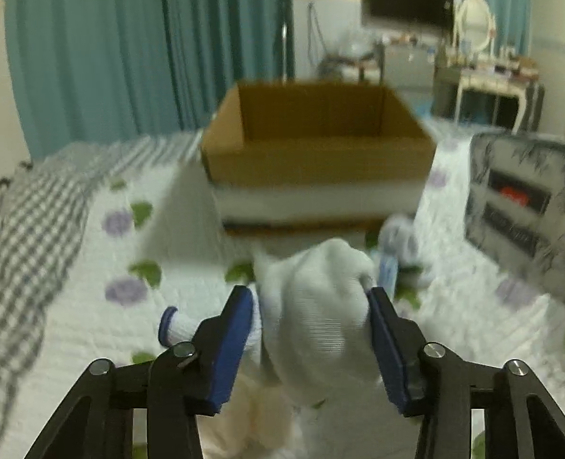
Given the surface at (523,306) and the surface at (216,229), return the one closer to the camera. surface at (523,306)
am i right that the surface at (153,101) is further from camera than the surface at (298,162)
Yes or no? Yes.
From where the camera sits, does the surface at (364,12) lie nearer than the surface at (326,373)? Yes or no? No.
